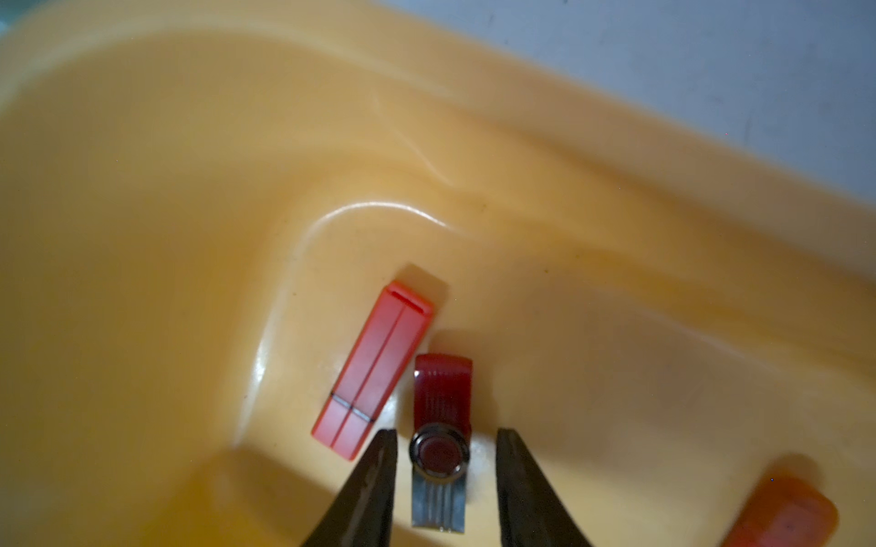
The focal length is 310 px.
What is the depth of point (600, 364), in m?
0.09
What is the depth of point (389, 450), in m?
0.09
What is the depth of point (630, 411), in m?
0.10
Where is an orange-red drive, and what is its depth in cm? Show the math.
Location: (374, 369)
Opposite edges: (329, 448), (414, 292)
Size in the image = √((414 - 329)² + (448 - 292)²) = 178 px
Physical size ≈ 5.6 cm
Distance = focal length · physical size / size in the image = 310 · 5.6 / 178 = 9.8 cm
